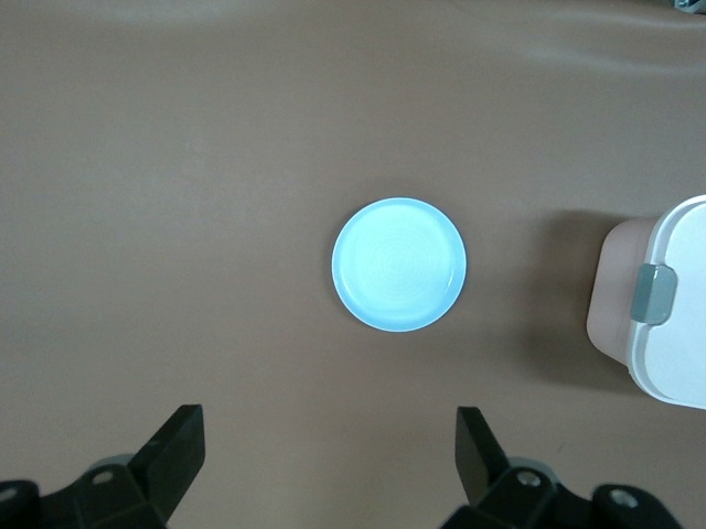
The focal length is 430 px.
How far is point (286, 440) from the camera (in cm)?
62.5
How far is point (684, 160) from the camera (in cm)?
61.2
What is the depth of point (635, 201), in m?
0.61
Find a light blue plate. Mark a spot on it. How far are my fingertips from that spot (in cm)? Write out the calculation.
Where the fingertips would meet: pixel (329, 430), depth ~ 16.4 cm
Light blue plate: pixel (398, 263), depth ~ 60.5 cm
Forward = object depth - fingertip depth = 60.5 - 16.4 = 44.1 cm
Right of the fingertips ~ 7.0 cm
Down from the fingertips ~ -7.0 cm
Distance = sqrt(forward**2 + right**2 + down**2) = sqrt(44.1**2 + 7.0**2 + (-7.0)**2) = 45.2 cm
